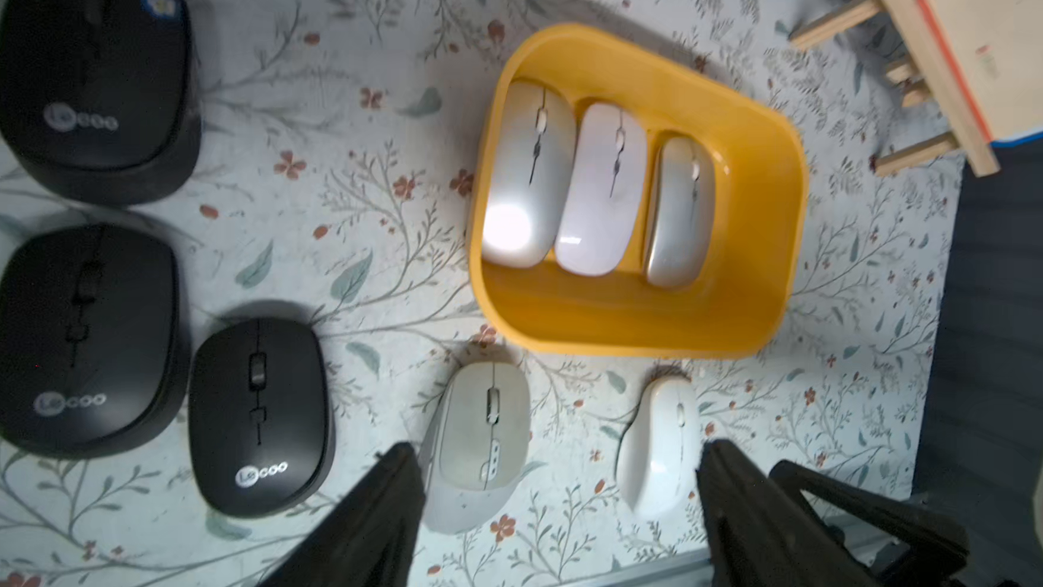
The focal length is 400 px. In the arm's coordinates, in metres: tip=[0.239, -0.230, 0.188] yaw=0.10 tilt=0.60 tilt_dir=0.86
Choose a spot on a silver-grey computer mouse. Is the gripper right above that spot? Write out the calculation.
Silver-grey computer mouse: at (682, 201)
Going straight down, the gripper lands at: (432, 304)
Error right in the image ≈ 0.172 m
Error up in the image ≈ 0.059 m
Image right, in the arm's axes = (cos(yaw), sin(yaw)) = (cos(0.10), sin(0.10)) = (0.995, 0.100)
Image up, in the arm's axes = (-sin(yaw), cos(yaw)) = (-0.100, 0.995)
Move = error right × image right + error up × image up = 0.172 × (0.995, 0.100) + 0.059 × (-0.100, 0.995) = (0.165, 0.076) m
Target = tip + move = (0.239, -0.230) + (0.165, 0.076) = (0.404, -0.154) m
Length of the move = √(0.165² + 0.076²) = 0.182 m
Lined up (within 0.02 m)? 0.182 ≥ 0.02, so no
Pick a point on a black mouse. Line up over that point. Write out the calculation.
Black mouse: at (263, 434)
Going straight down, the gripper lands at: (432, 304)
Error right in the image ≈ -0.085 m
Error up in the image ≈ -0.045 m
Image right, in the arm's axes = (cos(yaw), sin(yaw)) = (cos(0.10), sin(0.10)) = (0.995, 0.100)
Image up, in the arm's axes = (-sin(yaw), cos(yaw)) = (-0.100, 0.995)
Move = error right × image right + error up × image up = -0.085 × (0.995, 0.100) + (-0.045) × (-0.100, 0.995) = (-0.080, -0.053) m
Target = tip + move = (0.239, -0.230) + (-0.080, -0.053) = (0.159, -0.283) m
Length of the move = √((-0.080)² + (-0.053)²) = 0.096 m
Lined up already (within 0.02 m)? 0.096 ≥ 0.02, so no
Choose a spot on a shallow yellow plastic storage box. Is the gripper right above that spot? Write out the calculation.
Shallow yellow plastic storage box: at (611, 315)
Going straight down, the gripper lands at: (432, 304)
Error right in the image ≈ 0.117 m
Error up in the image ≈ -0.016 m
Image right, in the arm's axes = (cos(yaw), sin(yaw)) = (cos(0.10), sin(0.10)) = (0.995, 0.100)
Image up, in the arm's axes = (-sin(yaw), cos(yaw)) = (-0.100, 0.995)
Move = error right × image right + error up × image up = 0.117 × (0.995, 0.100) + (-0.016) × (-0.100, 0.995) = (0.118, -0.004) m
Target = tip + move = (0.239, -0.230) + (0.118, -0.004) = (0.357, -0.234) m
Length of the move = √(0.118² + (-0.004)²) = 0.118 m
Lined up (within 0.02 m)? 0.118 ≥ 0.02, so no
